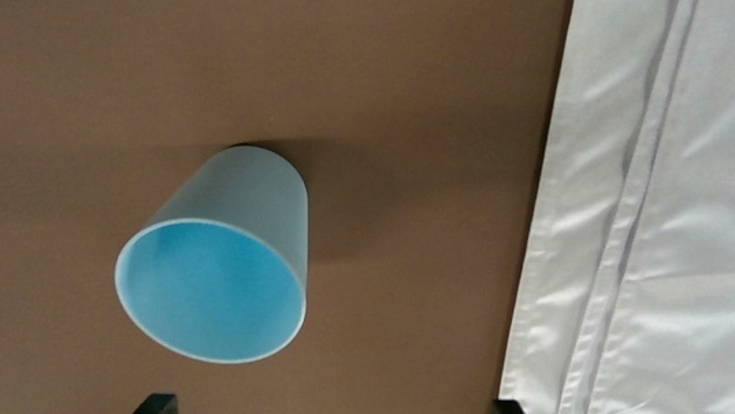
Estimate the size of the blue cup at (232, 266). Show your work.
Real size ~ 9.4 cm
Edges: (157, 342), (306, 193)
Size in pixels = sqrt((306 - 157)**2 + (342 - 193)**2) = 211 px
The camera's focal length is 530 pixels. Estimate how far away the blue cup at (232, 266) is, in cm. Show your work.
Depth = focal length * real size / size in pixels = 530 * 9.4 / 211 = 23.6 cm
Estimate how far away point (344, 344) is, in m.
0.343
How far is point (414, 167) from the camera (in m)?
0.270
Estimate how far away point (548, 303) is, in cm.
31.4
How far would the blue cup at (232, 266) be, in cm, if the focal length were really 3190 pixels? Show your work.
Depth = focal length * real size / size in pixels = 3190 * 9.4 / 211 = 142.1 cm
